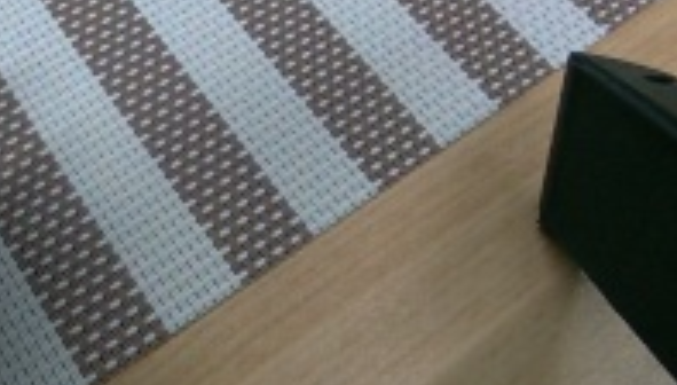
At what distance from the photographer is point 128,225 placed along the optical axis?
0.321 ft

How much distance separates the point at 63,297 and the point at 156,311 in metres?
0.012

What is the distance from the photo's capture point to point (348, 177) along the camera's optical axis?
10.5cm

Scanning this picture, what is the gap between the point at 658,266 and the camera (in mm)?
81

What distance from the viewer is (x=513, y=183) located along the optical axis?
0.358 ft

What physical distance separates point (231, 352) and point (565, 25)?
0.071 meters

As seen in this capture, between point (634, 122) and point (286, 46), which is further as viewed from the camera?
point (286, 46)

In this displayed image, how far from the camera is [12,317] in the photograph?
9.1 cm

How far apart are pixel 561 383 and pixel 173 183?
0.056 m

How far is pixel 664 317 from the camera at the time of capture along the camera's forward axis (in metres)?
0.081

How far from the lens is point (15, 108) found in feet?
0.331

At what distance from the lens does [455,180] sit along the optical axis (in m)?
0.108

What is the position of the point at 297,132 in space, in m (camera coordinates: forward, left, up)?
(0.106, 0.006, 0.009)

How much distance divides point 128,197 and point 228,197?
1.4cm

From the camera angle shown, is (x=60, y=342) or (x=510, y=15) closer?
(x=60, y=342)

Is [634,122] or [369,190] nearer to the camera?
[634,122]

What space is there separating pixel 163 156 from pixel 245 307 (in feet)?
0.078

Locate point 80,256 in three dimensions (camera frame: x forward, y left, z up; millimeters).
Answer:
(95, 34, -8)

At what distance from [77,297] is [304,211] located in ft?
0.105

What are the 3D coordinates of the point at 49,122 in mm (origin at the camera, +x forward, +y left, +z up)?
(101, 41, 10)

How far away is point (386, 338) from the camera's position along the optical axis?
9.9cm
